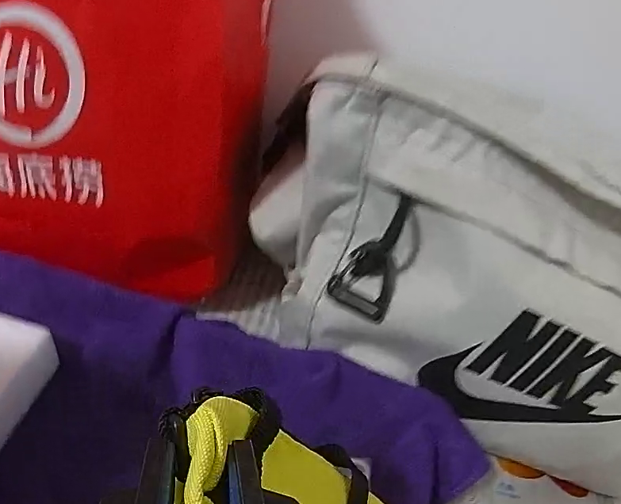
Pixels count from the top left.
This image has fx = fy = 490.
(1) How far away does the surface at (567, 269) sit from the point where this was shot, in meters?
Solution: Its depth is about 0.223 meters.
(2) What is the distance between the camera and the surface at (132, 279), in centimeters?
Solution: Approximately 29.3 centimeters.
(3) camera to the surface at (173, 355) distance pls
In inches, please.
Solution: The camera is 9.7 inches from the surface at (173, 355).
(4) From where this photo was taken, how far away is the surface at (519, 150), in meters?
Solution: Its depth is about 0.218 meters.
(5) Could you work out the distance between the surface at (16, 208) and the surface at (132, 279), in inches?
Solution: Straight line: 3.6 inches.
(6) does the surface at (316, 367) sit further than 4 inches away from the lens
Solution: yes
